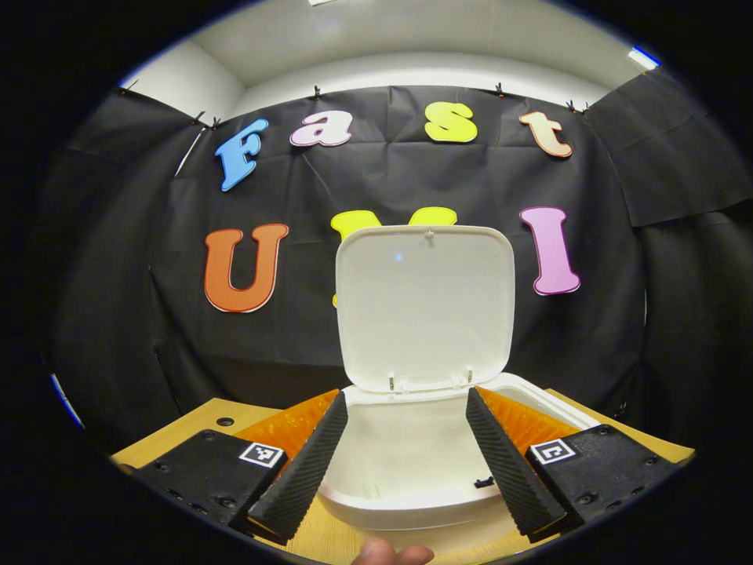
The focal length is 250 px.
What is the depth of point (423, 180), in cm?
67.3
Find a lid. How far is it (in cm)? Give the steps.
Position in the image: (424, 275)
Edges: (337, 308), (514, 308)
Apparent span = 514 - 337 = 177 px
True span: about 18.1 cm
Depth = focal length * true span / apparent span = 250 * 18.1 / 177 = 25.6 cm
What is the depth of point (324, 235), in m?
0.627
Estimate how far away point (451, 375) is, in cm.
25.0
